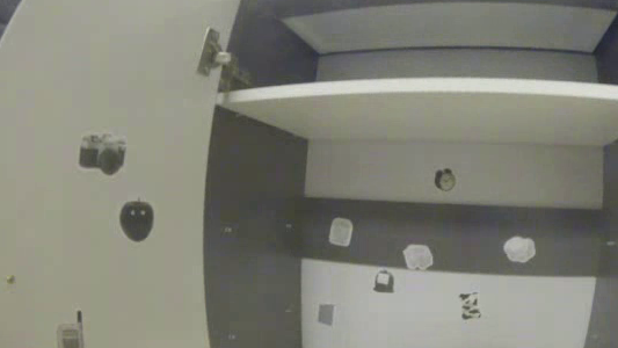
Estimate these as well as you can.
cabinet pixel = 451,110
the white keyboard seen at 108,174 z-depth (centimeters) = No white keyboard in this image
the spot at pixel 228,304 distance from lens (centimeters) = 44.7
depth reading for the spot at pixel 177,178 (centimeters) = 36.7
